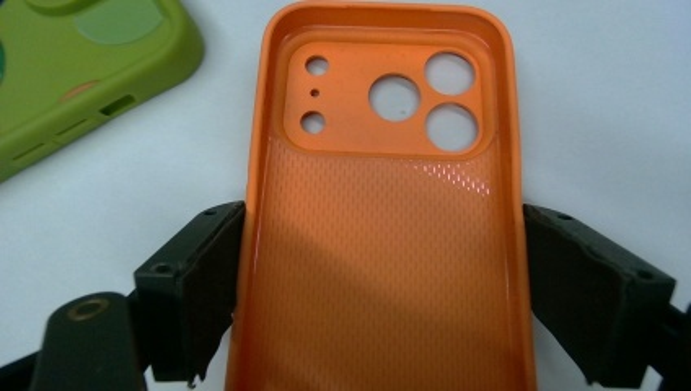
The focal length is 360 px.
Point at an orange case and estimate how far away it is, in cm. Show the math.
Location: (385, 297)
Edges: (248, 196), (519, 196)
Size in the image = 519 - 248 = 271 px
Physical size ≈ 6.5 cm
Depth = focal length · physical size / size in the image = 360 · 6.5 / 271 = 8.6 cm
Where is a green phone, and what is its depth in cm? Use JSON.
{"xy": [96, 52], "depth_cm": 11.0}
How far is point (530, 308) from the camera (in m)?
0.08
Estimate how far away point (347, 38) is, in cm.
10.0
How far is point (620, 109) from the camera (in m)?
0.11
